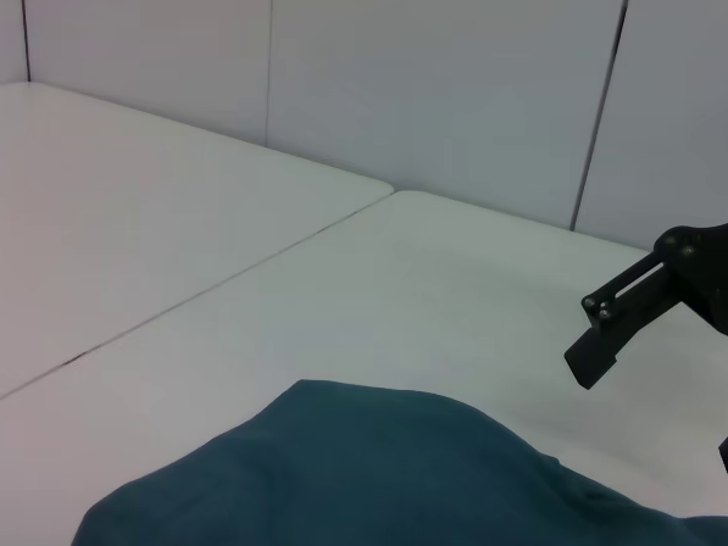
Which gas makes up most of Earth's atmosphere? Nitrogen
Under 170 mm from the camera, the shirt @ 374,480? Return a boolean. False
Distance between the shirt @ 374,480 and the point at 126,16 please
Tell me briefly. Straight line: 794 mm.
Roughly how much farther back than the point at 274,244 is the point at 145,82? Tell me briefly. Roughly 338 mm.
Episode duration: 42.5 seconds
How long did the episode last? 42.5 seconds
Distance of the point at 455,129 from the lens? Answer in a sentence. Its depth is about 808 mm.
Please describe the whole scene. A dark teal piece of fabric lies bunched up on a plain white surface, with pale panels standing behind it. A black jointed mechanical part, likely a gripper finger, reaches in from the right. A seam runs across the white surface, and the left side has a faint pinkish tint.
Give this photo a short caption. Teal cloth on a white tabletop
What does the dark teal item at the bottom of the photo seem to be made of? Soft fabric
